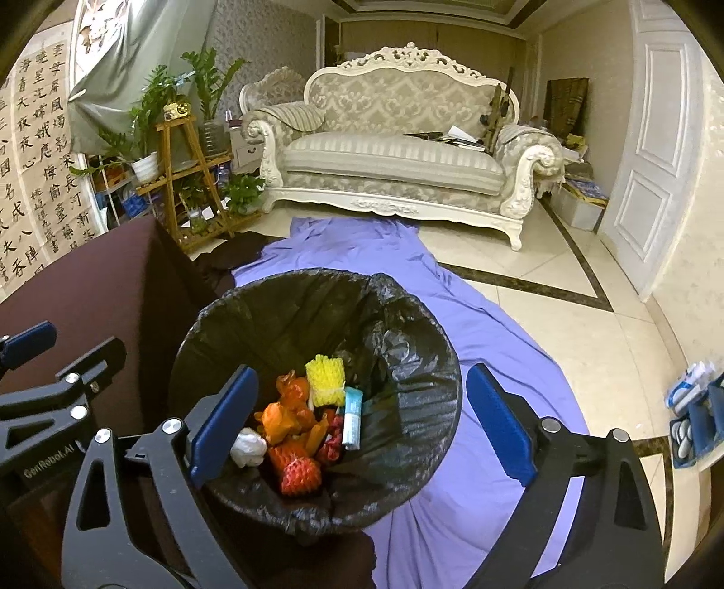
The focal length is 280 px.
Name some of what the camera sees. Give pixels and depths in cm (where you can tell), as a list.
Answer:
- white wad (247, 447): 23.1 cm
- pale blue tube (352, 417): 29.5 cm
- yellow foam net (324, 379)
- bin (407, 407): 23.3 cm
- purple sheet (497, 343): 91.7 cm

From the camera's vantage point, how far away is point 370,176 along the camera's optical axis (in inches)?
55.56

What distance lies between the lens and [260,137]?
4.650 feet

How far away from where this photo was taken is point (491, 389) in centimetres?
8.9

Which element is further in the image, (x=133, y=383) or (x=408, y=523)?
(x=408, y=523)

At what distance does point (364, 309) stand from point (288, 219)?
1.478 metres

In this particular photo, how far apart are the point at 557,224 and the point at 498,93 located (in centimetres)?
112.4

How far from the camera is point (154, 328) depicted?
0.191 m

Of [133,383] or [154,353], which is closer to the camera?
[133,383]

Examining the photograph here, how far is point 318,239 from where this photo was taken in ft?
4.713

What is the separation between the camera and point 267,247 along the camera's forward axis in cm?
138.5

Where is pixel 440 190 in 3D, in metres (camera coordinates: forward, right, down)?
(1.365, 0.406, -0.544)

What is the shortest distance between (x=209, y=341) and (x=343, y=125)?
1985 millimetres

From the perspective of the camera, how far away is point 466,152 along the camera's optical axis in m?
1.241

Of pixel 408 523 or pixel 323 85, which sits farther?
pixel 323 85

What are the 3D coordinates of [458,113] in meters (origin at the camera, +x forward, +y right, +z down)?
(1.535, 0.648, -1.231)

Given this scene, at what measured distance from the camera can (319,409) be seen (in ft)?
1.098

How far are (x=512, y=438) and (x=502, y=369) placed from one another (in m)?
0.897
